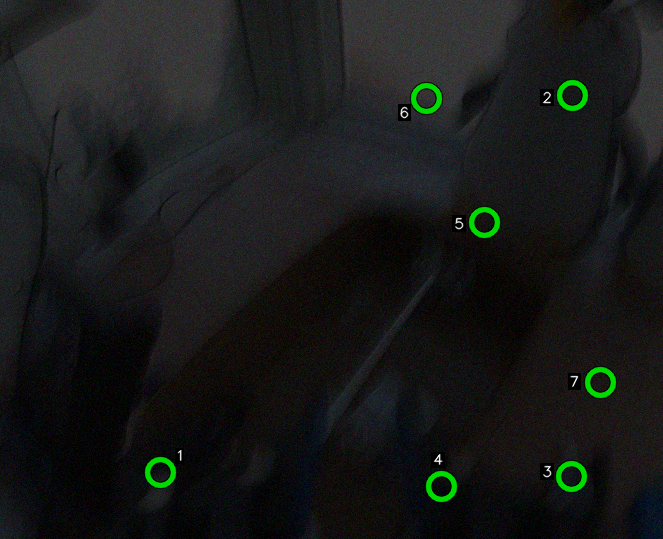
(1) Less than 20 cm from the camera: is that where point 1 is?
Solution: Yes
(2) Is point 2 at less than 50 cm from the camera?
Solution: Yes
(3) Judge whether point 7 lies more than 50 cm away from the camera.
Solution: No
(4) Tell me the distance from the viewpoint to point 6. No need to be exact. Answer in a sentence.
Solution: The estimated depth of point 6 from the camera is 46 cm.
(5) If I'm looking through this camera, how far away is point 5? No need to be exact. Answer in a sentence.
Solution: Along the camera's viewing axis, point 5 is 34 cm out.
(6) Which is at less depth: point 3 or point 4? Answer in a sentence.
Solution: Looking at point 3 and point 4, the camera sits closer to point 4.
